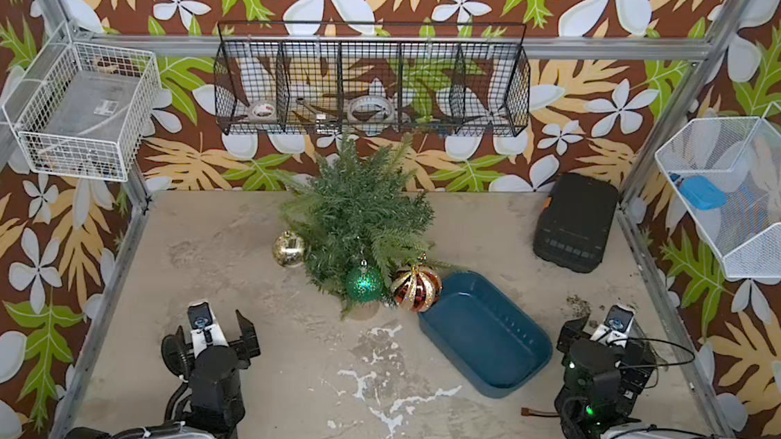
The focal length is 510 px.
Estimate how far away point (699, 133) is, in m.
1.027
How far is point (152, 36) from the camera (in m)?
0.953
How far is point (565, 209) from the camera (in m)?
1.159
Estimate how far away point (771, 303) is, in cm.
83.0
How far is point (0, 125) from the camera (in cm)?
75.0
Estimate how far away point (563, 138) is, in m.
1.152
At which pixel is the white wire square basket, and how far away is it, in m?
(86, 109), 0.875 m
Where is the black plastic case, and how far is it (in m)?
(575, 217), 1.150 m
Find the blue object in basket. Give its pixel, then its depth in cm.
(701, 192), 87.7 cm
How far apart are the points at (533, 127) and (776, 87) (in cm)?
41.8
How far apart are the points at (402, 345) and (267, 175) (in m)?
0.540
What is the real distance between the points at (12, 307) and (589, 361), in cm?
87.5
